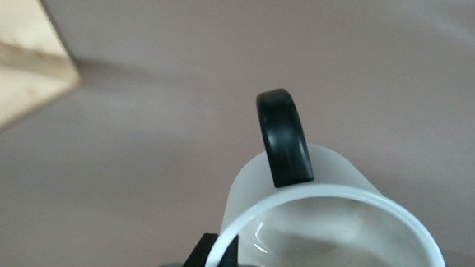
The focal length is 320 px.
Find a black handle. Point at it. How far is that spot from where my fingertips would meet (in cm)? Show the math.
Where the fingertips would meet: at (216, 262), depth ≈ 16.4 cm
Black handle: at (286, 146), depth ≈ 11.7 cm
Ahead = object depth - fingertip depth = 11.7 - 16.4 = -4.7 cm
Right of the fingertips ≈ 2.8 cm
Down from the fingertips ≈ -6.1 cm
Distance = √(ahead² + right² + down²) = √((-4.7)² + 2.8² + (-6.1)²) = 8.2 cm
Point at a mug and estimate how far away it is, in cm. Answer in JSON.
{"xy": [308, 217], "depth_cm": 19.7}
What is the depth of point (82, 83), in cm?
42.8
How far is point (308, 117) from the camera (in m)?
0.428
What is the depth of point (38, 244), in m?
0.432
